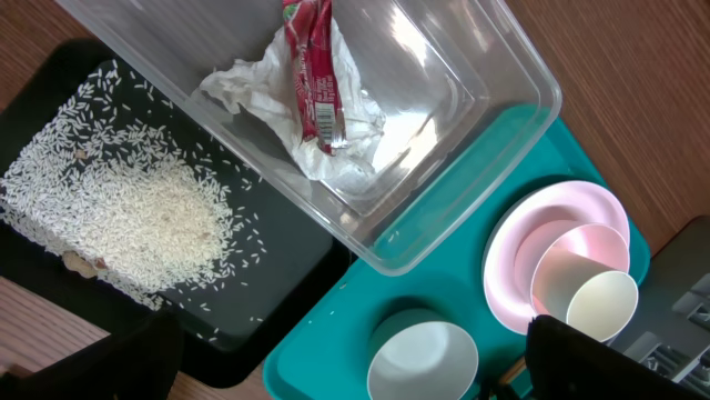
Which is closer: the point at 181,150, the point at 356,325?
point at 181,150
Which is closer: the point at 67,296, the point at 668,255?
point at 67,296
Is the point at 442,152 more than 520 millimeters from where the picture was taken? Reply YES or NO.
NO
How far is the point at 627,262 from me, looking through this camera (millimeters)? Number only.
377
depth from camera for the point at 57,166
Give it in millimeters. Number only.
290
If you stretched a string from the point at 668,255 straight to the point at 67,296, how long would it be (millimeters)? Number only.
663
